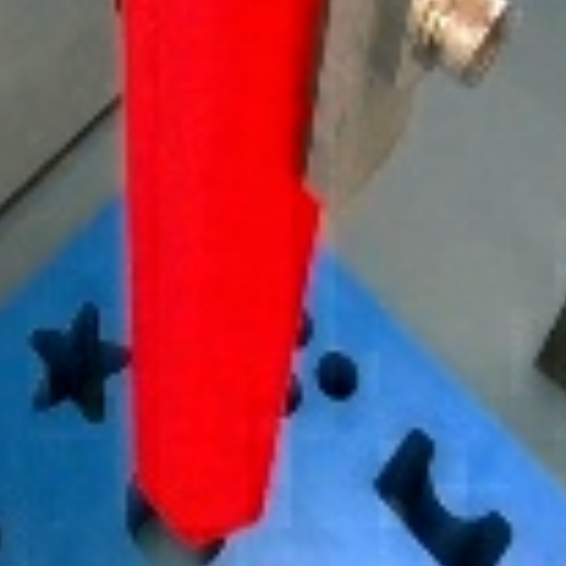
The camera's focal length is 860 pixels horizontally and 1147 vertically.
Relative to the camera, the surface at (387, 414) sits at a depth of 37 centimeters.
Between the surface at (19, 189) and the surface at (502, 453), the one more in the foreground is the surface at (502, 453).
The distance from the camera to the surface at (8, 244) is 45 centimeters.
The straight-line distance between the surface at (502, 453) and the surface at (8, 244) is 26 centimeters.
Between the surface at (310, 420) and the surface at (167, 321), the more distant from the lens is the surface at (310, 420).
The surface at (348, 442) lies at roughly 36 centimeters from the camera.
